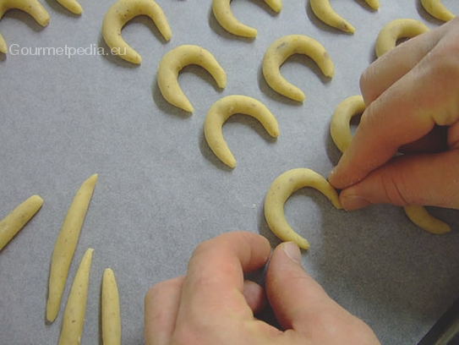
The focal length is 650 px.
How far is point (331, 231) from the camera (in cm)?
41.8
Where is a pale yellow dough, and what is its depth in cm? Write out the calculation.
Pixel: (67, 245)
Edges: (46, 320), (90, 176)
Span in the image = sqrt((90 - 46)**2 + (320 - 176)**2) = 151 px
True span ~ 9.2 cm
Depth = focal length * true span / span in the image = 650 * 9.2 / 151 = 39.6 cm
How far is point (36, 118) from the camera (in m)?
0.436
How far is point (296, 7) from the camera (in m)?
0.494
